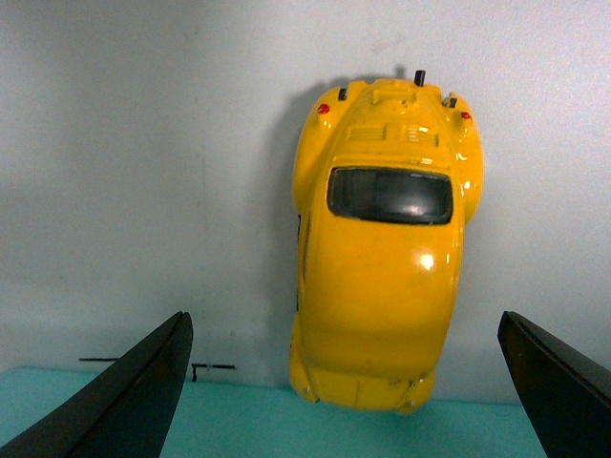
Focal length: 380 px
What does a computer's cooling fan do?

It moves air past hot parts to keep them from overheating.

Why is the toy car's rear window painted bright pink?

It isn't pink; it's dark.

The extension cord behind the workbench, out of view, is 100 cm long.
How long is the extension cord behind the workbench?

The extension cord is 100 cm long.

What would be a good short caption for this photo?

Toy car between gripper fingers

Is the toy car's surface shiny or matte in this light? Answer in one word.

Shiny

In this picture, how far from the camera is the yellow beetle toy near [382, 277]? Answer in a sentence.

The picture puts the yellow beetle toy near [382, 277] at a depth of 7.8 centimetres.

